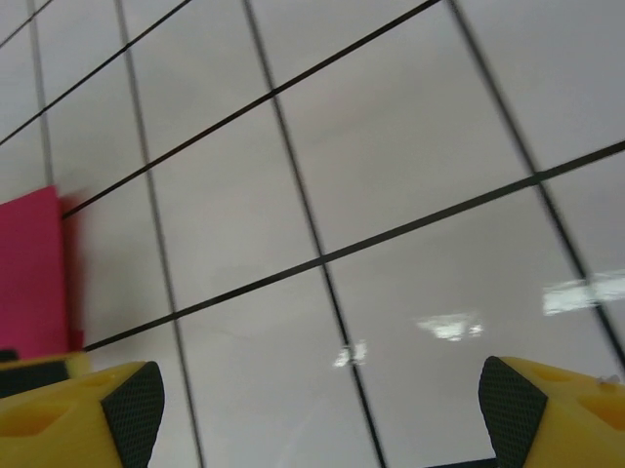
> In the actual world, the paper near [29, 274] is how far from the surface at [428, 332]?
~0.284 m
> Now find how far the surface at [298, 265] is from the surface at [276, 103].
~0.092 m
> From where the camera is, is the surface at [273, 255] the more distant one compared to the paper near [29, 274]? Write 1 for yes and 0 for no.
0
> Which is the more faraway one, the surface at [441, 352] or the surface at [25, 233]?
the surface at [25, 233]
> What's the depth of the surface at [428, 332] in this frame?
~0.166 m
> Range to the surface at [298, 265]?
~0.197 m
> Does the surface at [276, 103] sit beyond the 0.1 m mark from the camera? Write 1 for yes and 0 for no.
1
